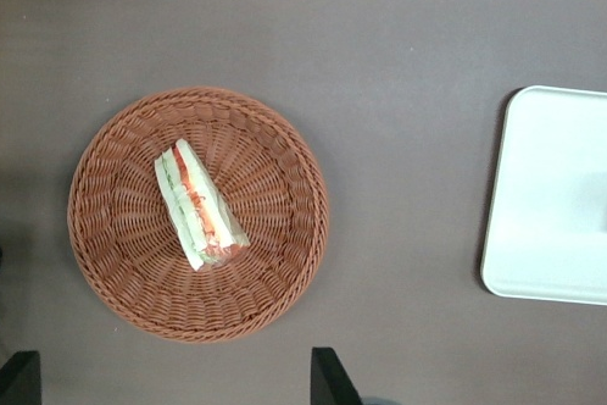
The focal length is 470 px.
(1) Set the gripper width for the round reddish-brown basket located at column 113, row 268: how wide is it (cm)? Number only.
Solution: 29.2
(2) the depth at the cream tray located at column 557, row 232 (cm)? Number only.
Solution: 59.3
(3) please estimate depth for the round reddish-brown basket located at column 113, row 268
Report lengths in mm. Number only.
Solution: 561
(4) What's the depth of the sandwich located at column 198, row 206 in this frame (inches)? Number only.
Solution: 19.0
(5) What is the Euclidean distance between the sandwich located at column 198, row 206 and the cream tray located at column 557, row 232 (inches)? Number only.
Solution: 18.0
